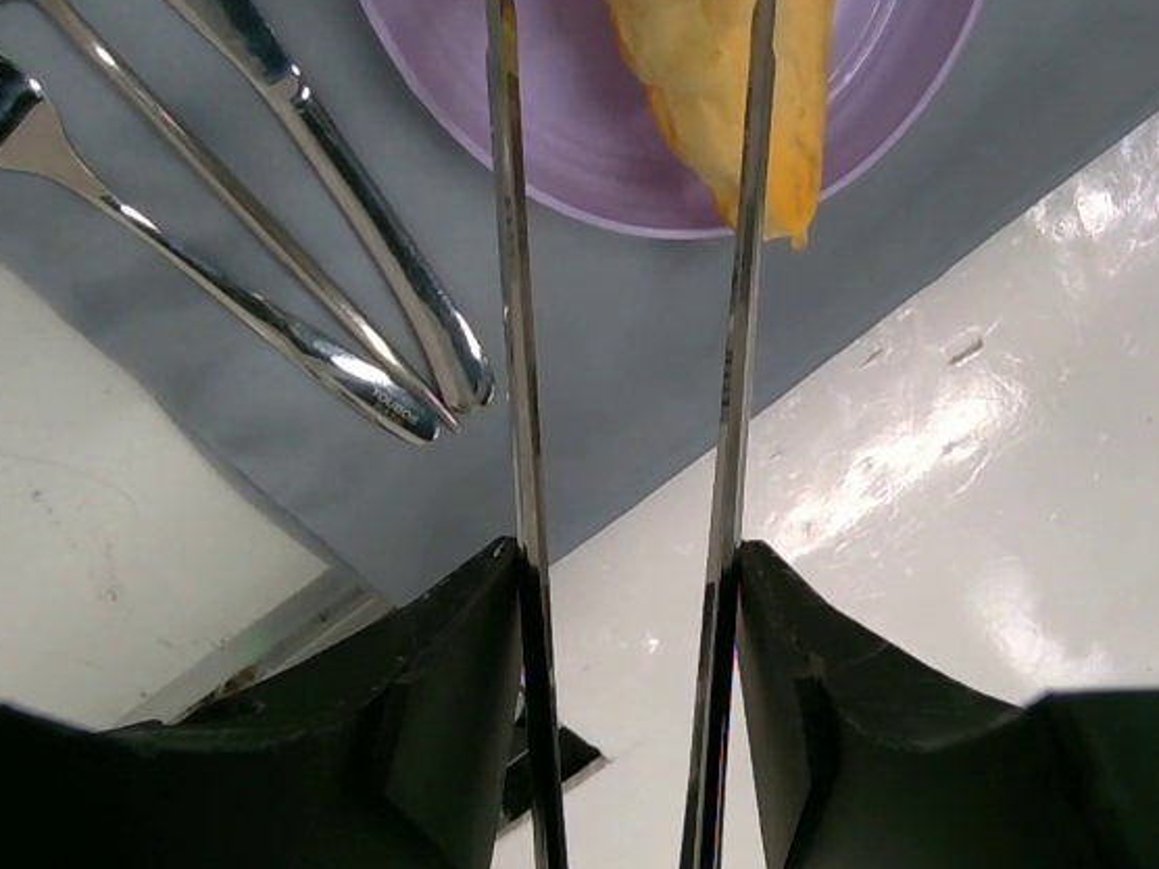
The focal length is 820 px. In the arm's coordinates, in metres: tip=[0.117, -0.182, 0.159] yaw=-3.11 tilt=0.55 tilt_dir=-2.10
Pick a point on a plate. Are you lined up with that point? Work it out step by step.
Plate: pixel (570, 153)
Going straight down, the gripper lands at: (507, 342)
Offset right in the picture ≈ 0.022 m
Offset up in the picture ≈ 0.060 m
Picture right, in the arm's axes = (cos(yaw), sin(yaw)) = (cos(-3.11), sin(-3.11)) = (-1.000, -0.032)
Picture up, in the arm's axes = (-sin(yaw), cos(yaw)) = (0.032, -1.000)
Move = offset right × picture right + offset up × picture up = 0.022 × (-1.000, -0.032) + 0.060 × (0.032, -1.000) = (-0.020, -0.061) m
New position = tip + move = (0.117, -0.182) + (-0.020, -0.061) = (0.097, -0.243) m
Length of the move = √((-0.020)² + (-0.061)²) = 0.064 m
Lined up (within 0.02 m)? 0.064 ≥ 0.02, so no
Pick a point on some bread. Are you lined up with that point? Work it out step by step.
Bread: pixel (705, 59)
Going straight down, the gripper lands at: (507, 342)
Offset right in the picture ≈ 0.050 m
Offset up in the picture ≈ 0.084 m
Picture right, in the arm's axes = (cos(yaw), sin(yaw)) = (cos(-3.11), sin(-3.11)) = (-1.000, -0.032)
Picture up, in the arm's axes = (-sin(yaw), cos(yaw)) = (0.032, -1.000)
Move = offset right × picture right + offset up × picture up = 0.050 × (-1.000, -0.032) + 0.084 × (0.032, -1.000) = (-0.047, -0.086) m
New position = tip + move = (0.117, -0.182) + (-0.047, -0.086) = (0.070, -0.268) m
Length of the move = √((-0.047)² + (-0.086)²) = 0.098 m
Lined up (within 0.02 m)? 0.098 ≥ 0.02, so no
